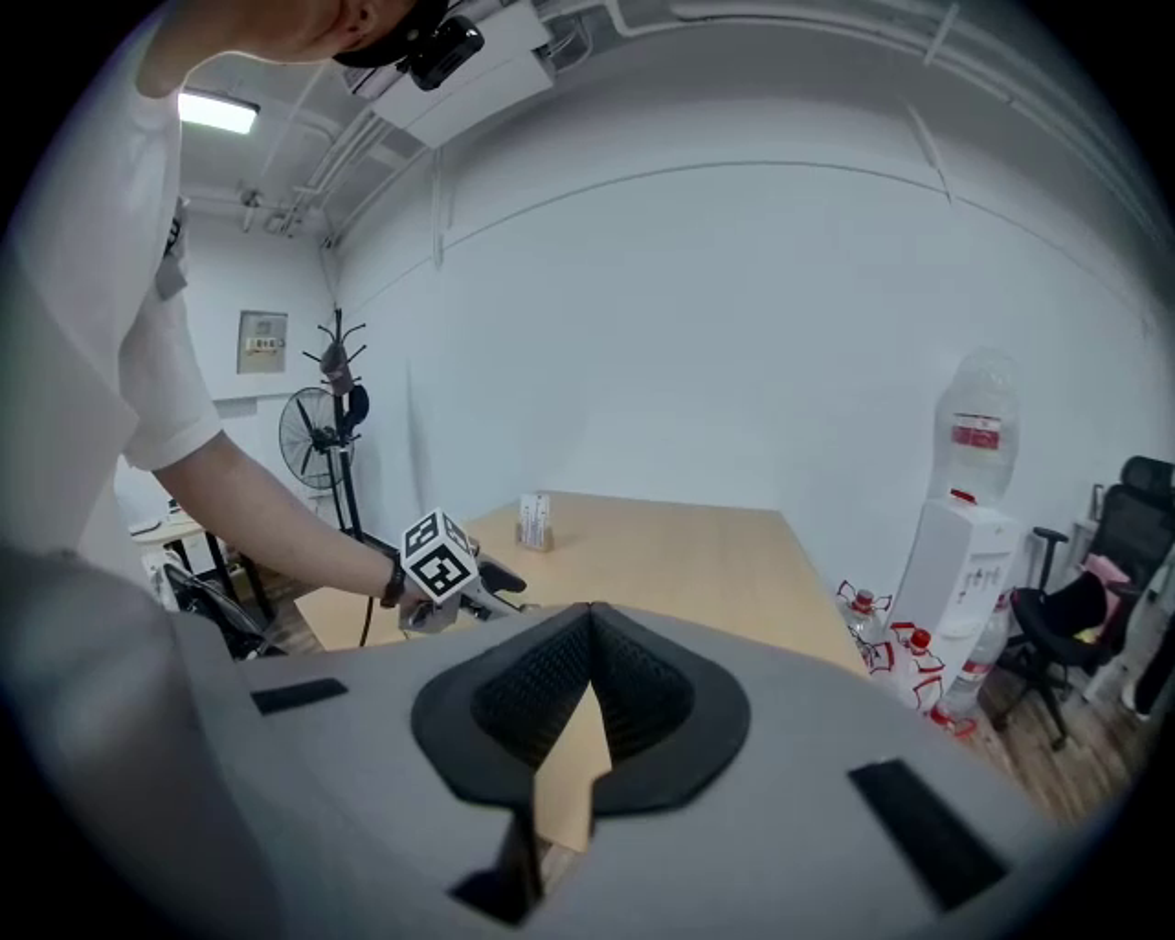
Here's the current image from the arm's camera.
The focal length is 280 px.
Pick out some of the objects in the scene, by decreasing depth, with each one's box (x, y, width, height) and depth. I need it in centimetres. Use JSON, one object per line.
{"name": "black coat rack", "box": [303, 308, 66, 234], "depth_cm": 125.0}
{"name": "small white box", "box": [518, 494, 33, 57], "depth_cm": 71.4}
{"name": "small white box", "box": [402, 509, 77, 95], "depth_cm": 28.1}

